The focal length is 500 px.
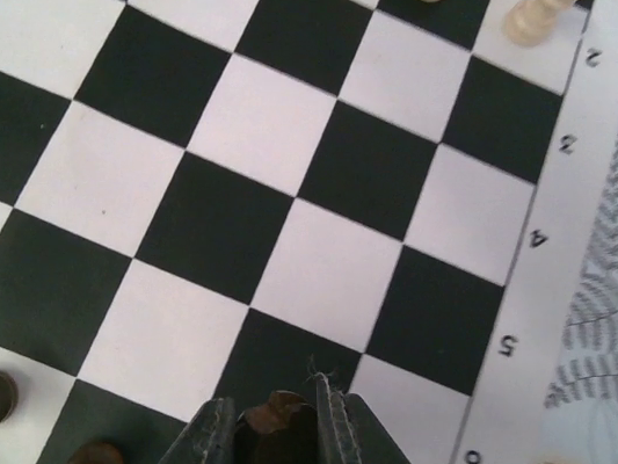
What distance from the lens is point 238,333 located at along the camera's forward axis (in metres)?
0.14

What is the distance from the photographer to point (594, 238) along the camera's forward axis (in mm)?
176

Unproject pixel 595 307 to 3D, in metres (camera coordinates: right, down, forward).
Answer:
(0.095, 0.025, 0.171)

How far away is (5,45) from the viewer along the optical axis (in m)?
0.15

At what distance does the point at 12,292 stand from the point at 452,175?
0.14 metres

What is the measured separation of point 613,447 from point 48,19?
0.738ft

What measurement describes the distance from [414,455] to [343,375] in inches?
1.24

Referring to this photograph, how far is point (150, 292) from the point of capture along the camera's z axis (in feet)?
0.47

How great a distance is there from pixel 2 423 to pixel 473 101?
0.580ft

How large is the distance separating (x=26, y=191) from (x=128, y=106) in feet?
0.13

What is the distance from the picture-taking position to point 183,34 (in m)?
0.16

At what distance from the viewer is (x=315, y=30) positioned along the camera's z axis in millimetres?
170

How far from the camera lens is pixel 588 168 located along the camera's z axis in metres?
0.18

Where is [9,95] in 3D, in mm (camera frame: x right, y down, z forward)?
(-91, -41, 145)

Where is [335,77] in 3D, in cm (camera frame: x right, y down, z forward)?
(0.8, -5.1, 16.8)

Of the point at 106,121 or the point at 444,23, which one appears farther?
the point at 444,23

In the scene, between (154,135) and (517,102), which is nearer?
(154,135)

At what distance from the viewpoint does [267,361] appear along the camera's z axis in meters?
0.14

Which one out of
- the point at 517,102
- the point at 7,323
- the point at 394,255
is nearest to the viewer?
the point at 7,323

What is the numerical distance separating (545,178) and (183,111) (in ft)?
0.40

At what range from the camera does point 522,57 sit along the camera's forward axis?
0.605 ft

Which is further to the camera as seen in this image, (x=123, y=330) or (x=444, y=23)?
(x=444, y=23)

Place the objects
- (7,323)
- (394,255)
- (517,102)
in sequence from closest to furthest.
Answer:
1. (7,323)
2. (394,255)
3. (517,102)
